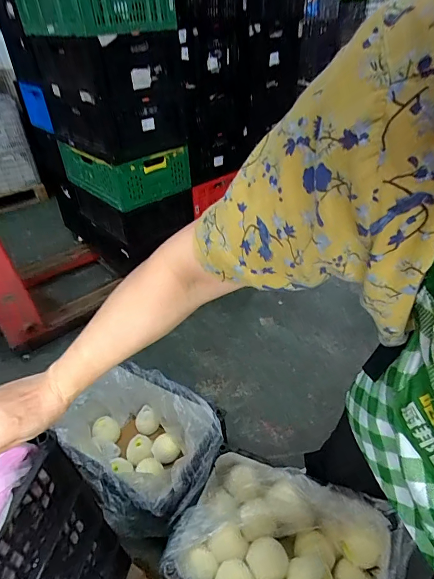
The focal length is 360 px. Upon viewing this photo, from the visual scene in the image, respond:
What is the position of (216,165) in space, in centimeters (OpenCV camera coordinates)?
(-0.1, -62.2, 182.2)

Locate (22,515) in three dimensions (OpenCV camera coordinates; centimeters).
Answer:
(-28.6, 33.2, 53.1)

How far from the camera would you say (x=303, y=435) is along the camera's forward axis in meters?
1.34

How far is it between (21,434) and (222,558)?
2.328ft

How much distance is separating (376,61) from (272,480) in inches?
39.69

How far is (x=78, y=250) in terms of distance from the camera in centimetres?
221.2

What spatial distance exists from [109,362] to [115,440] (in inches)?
40.49

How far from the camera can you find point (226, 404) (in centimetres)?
144.6

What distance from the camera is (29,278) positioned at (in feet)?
6.72

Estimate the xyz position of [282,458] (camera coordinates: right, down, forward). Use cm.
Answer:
(23.4, 59.8, 128.5)

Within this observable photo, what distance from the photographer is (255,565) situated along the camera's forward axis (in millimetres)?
872

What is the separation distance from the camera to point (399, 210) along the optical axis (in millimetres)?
211

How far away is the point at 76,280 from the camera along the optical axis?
7.247 ft

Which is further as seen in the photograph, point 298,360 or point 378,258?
point 298,360

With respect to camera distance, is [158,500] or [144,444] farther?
[144,444]

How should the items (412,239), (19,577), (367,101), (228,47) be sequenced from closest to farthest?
(367,101) → (412,239) → (19,577) → (228,47)

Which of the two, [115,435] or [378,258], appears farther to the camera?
[115,435]

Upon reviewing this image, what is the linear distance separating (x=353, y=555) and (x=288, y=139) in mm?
1040

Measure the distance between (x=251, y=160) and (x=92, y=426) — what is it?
1.25 meters

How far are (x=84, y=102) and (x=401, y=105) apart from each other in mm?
1507

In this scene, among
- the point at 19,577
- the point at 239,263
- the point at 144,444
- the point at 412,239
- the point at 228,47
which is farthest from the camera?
the point at 228,47

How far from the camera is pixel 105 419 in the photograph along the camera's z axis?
1.31 meters

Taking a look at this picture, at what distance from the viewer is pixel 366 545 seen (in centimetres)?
88.7
